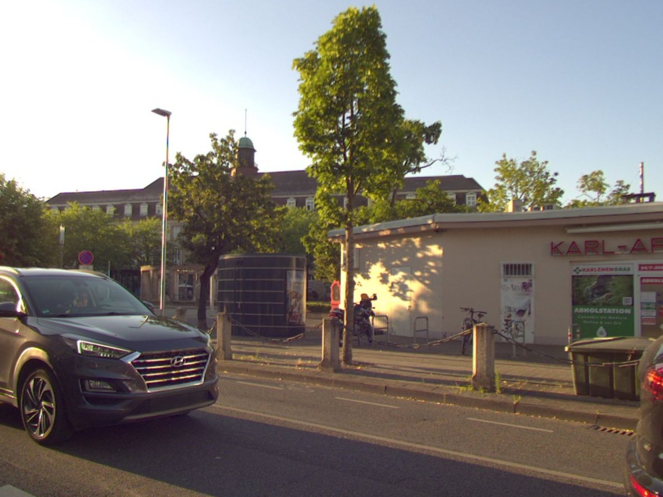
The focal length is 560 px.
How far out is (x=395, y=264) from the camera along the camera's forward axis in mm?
20870

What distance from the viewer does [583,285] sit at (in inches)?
710

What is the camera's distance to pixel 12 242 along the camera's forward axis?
83.9 ft

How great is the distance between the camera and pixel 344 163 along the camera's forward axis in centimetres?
1111

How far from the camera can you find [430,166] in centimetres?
2723

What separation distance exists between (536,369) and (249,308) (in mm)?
9008

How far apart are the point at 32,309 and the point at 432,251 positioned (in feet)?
51.8

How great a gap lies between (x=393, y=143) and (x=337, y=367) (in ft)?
15.3

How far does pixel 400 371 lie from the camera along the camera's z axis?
11.1 meters

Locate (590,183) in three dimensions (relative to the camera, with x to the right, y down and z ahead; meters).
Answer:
(17.14, -4.20, 41.21)

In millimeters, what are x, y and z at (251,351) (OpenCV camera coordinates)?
(-2071, 2573, 14221)

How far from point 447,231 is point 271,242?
7723 millimetres

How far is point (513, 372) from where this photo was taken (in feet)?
36.9

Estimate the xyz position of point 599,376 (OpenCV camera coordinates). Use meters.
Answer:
(3.91, 1.87, 8.98)

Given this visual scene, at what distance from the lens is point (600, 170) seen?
142 ft

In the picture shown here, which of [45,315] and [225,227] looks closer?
[45,315]

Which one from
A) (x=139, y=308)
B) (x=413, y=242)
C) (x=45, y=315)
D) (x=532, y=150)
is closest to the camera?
(x=45, y=315)

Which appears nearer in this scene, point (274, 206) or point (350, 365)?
point (350, 365)

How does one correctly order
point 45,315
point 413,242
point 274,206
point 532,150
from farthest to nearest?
point 532,150 > point 274,206 > point 413,242 > point 45,315

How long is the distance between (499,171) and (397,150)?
82.2 ft

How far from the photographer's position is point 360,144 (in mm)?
10935

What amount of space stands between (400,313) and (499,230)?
4318mm

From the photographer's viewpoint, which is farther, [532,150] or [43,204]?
[532,150]
